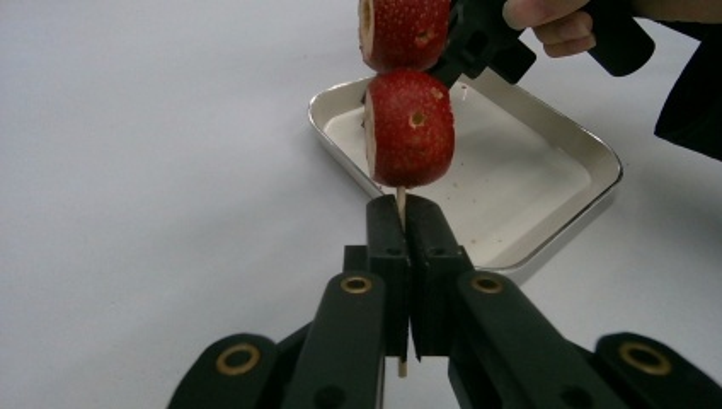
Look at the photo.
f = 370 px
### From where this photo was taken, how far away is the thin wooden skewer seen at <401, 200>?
100 mm from the camera.

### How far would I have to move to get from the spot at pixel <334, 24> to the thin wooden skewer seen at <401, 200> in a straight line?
Looks like 279 mm.

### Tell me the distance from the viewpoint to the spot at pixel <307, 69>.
Its depth is about 275 mm.

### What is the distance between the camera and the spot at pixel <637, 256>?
Maybe 198 mm.

